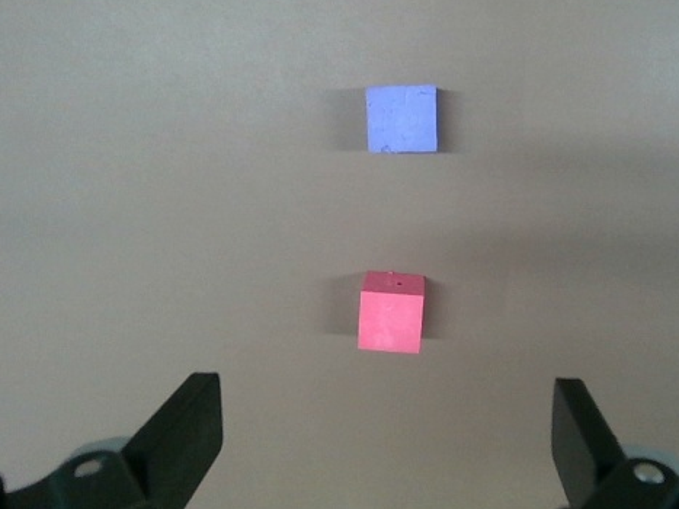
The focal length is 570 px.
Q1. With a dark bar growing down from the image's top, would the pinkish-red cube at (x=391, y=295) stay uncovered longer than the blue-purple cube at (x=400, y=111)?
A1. yes

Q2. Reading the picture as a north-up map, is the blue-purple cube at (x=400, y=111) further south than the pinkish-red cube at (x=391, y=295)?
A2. no

